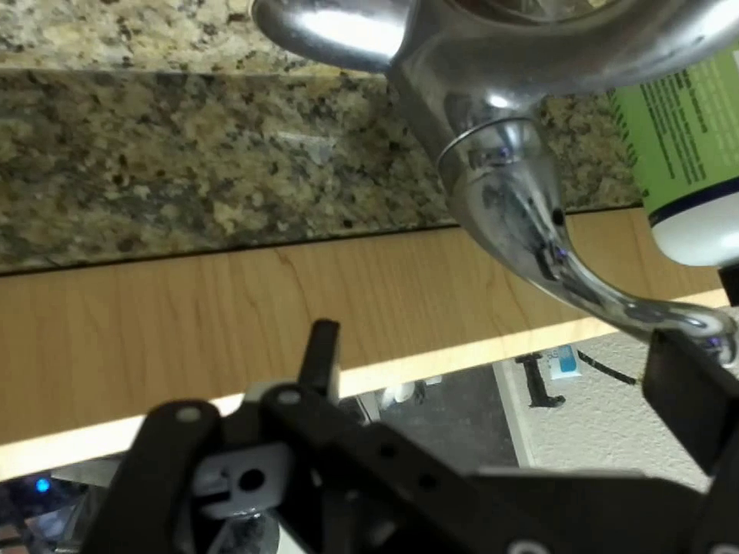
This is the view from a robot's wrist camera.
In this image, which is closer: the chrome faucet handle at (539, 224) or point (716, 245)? The chrome faucet handle at (539, 224)
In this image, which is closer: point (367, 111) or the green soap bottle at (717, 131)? The green soap bottle at (717, 131)
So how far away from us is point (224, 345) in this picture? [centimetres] About 22 centimetres
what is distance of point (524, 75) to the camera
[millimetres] About 181 millimetres
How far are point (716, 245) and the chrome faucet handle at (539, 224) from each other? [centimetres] About 9 centimetres
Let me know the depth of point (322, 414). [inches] About 4 inches
